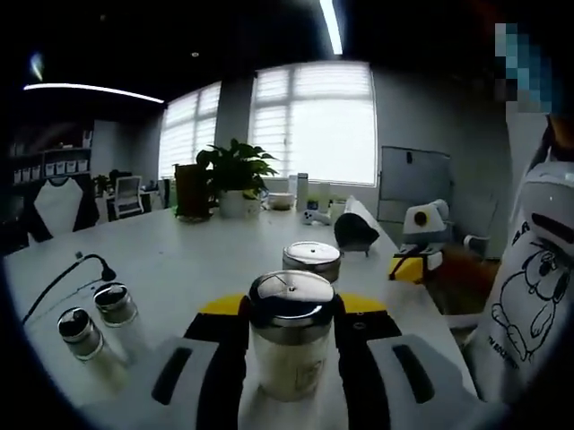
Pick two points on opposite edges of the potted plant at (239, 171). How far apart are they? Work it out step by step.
True size ~ 34.2 cm
Opposite edges: (230, 147), (255, 214)
Apparent size = sqrt((255 - 230)**2 + (214 - 147)**2) = 72 px
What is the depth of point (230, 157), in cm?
80.9
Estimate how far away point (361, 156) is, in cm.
217.0
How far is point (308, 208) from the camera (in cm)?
117.3
